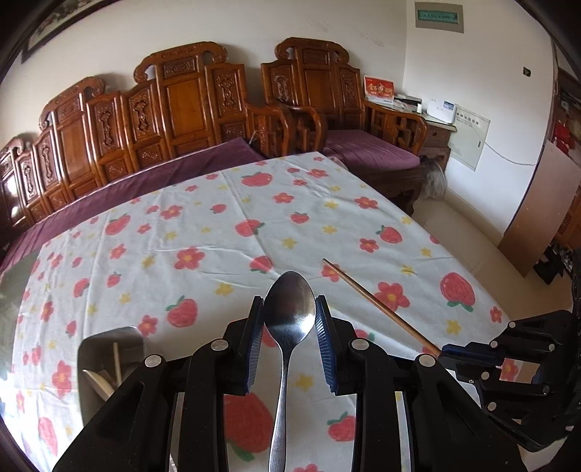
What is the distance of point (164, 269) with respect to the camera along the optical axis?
0.34 metres

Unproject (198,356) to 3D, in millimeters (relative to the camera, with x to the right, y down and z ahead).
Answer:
(-34, 41, 70)

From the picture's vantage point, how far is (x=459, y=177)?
128.1 centimetres

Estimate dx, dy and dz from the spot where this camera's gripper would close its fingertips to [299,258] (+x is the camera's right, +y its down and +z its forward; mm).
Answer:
(14, -17, 228)

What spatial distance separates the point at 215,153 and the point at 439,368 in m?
1.13

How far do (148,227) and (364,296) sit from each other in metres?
0.45

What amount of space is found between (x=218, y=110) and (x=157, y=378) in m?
1.26

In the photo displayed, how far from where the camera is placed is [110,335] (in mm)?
198

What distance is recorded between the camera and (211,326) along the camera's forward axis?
0.27 meters

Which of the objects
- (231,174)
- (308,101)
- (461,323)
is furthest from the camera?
(308,101)

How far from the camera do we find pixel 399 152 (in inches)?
39.07

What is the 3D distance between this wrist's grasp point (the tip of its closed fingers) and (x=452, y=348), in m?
0.14

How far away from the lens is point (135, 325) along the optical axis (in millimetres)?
258

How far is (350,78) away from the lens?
115.3cm

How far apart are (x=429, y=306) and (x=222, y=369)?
32.1cm

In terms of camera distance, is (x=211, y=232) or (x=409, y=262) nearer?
(x=409, y=262)

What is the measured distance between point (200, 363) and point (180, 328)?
0.24 metres

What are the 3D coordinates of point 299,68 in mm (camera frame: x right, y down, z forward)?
(53, -1063, 1020)

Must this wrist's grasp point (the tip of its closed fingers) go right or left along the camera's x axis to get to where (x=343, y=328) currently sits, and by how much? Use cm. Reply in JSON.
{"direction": "right", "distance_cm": 2.4}

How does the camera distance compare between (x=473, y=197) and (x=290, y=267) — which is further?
(x=473, y=197)

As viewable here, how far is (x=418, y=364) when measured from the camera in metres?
0.06

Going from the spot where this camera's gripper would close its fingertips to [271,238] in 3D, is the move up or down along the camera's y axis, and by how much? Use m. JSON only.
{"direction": "up", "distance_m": 0.050}

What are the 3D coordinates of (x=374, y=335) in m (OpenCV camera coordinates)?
(0.110, 0.115, 0.260)

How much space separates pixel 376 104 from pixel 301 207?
4.063ft

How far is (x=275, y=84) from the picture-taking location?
3.413 ft

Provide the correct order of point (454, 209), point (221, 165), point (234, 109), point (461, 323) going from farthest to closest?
1. point (454, 209)
2. point (234, 109)
3. point (221, 165)
4. point (461, 323)

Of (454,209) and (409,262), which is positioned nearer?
(409,262)
